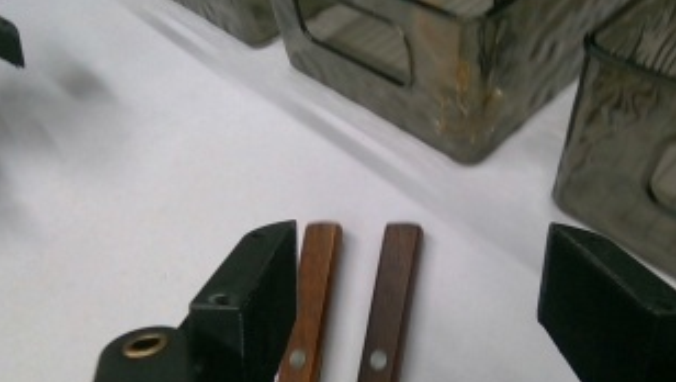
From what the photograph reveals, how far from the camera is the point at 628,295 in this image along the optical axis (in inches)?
2.78

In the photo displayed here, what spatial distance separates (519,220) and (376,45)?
128 mm

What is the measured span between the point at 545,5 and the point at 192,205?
0.185 meters

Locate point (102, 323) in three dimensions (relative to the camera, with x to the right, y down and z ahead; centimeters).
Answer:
(-10.2, 5.8, 21.1)

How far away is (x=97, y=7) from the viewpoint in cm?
42.5

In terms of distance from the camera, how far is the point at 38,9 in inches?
17.53

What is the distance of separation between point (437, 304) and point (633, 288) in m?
0.114

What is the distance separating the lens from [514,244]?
0.622ft

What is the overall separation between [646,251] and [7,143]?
0.360 m

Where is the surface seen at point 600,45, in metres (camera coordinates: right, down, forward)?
(0.082, -0.046, 0.146)

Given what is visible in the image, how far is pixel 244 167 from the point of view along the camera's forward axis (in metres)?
0.255

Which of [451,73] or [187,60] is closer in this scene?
[451,73]

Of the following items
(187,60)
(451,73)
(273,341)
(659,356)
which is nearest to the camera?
(659,356)

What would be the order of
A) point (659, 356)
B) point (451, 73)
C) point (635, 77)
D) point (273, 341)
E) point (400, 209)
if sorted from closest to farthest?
point (659, 356), point (273, 341), point (635, 77), point (451, 73), point (400, 209)

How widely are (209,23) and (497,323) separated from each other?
0.999 ft

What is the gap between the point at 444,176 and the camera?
22.2cm

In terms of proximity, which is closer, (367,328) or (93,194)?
(367,328)

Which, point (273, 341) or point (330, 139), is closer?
point (273, 341)

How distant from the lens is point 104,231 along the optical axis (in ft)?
0.811

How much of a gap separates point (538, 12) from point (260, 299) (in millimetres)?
170

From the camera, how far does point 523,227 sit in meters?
0.194

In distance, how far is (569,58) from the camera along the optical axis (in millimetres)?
230

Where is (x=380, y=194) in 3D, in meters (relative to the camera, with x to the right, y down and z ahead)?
(0.021, 0.002, 0.224)
